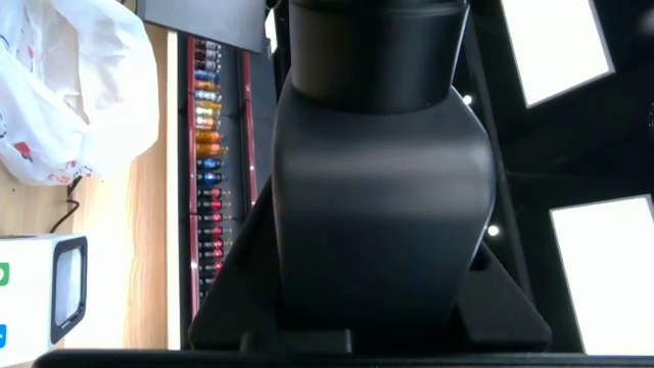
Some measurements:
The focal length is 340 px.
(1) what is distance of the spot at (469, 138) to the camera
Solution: The depth is 59 mm.
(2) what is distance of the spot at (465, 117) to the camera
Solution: The depth is 62 mm.
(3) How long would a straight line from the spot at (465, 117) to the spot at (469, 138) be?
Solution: About 5 mm apart.
